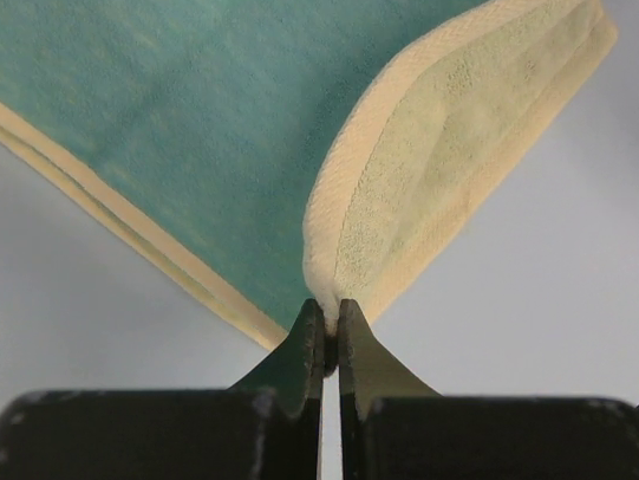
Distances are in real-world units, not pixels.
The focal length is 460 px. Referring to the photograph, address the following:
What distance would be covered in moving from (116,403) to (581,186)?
26.7 cm

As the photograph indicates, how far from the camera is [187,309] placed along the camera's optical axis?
0.199m

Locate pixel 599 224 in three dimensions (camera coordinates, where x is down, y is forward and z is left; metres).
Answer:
(-0.009, 0.250, -0.158)

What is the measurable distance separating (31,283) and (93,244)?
0.028 m

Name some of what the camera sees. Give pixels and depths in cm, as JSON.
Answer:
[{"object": "cloth", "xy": [194, 112], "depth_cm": 19.3}]

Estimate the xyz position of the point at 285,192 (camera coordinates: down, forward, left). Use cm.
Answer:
(-2.1, 20.4, 1.5)

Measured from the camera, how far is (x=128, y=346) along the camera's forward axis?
19.5cm

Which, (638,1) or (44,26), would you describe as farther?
(638,1)

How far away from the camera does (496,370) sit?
0.242m

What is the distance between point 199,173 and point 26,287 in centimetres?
8.2

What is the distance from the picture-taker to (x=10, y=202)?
0.180m

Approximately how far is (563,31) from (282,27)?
0.132 meters

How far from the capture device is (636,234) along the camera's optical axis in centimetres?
25.7

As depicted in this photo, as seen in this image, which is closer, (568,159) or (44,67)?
(44,67)

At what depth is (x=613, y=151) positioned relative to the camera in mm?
247

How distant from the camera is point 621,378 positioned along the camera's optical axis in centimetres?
26.5

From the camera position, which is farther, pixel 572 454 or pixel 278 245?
pixel 278 245

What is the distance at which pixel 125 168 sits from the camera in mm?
189
